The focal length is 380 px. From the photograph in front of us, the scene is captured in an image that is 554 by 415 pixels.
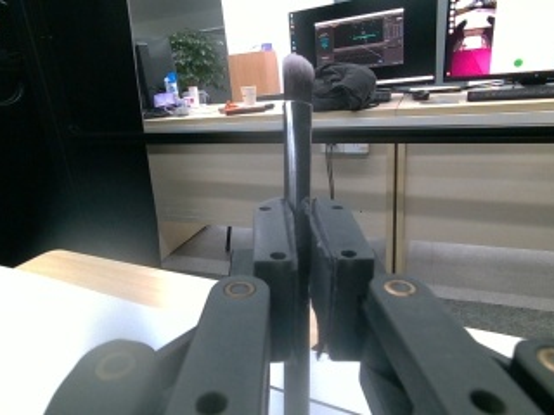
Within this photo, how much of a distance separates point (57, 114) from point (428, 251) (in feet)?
5.318

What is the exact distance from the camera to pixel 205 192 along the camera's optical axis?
5.679ft

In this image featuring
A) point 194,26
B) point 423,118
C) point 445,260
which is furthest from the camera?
point 194,26

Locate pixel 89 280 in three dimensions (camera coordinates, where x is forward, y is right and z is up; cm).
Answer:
(53.7, -27.3, -10.7)

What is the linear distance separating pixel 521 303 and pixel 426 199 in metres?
0.549

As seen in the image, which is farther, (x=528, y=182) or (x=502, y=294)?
(x=502, y=294)

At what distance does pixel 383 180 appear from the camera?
1384mm

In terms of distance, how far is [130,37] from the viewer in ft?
3.977

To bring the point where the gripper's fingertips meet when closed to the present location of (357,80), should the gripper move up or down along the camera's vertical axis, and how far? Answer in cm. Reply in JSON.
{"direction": "up", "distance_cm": 43.7}

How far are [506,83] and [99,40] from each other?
4.795 feet

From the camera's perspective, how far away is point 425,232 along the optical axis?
139.9 centimetres

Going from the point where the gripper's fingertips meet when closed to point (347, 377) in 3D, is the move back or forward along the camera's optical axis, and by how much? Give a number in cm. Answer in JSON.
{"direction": "forward", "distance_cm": 19.4}

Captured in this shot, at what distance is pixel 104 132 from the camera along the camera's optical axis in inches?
53.37

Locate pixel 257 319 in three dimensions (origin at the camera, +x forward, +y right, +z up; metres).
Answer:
(0.062, -0.003, -0.018)

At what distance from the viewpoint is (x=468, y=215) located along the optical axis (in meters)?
1.315

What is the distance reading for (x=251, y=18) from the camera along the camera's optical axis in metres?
3.762

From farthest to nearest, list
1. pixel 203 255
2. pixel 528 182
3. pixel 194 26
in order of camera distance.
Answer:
1. pixel 194 26
2. pixel 203 255
3. pixel 528 182

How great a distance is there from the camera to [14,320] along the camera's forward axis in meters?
0.424

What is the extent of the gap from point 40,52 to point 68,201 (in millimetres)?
590

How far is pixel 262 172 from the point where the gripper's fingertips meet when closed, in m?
1.467

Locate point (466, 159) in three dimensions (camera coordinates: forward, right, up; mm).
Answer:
(1252, 623, 157)

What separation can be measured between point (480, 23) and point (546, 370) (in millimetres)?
1608

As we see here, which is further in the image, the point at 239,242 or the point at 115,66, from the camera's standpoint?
the point at 239,242

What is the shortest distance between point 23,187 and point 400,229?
1.466m

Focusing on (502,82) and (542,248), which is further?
(502,82)

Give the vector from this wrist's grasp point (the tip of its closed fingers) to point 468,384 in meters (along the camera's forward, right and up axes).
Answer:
(-0.064, 0.019, -0.017)

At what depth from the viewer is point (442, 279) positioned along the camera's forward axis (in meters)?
1.577
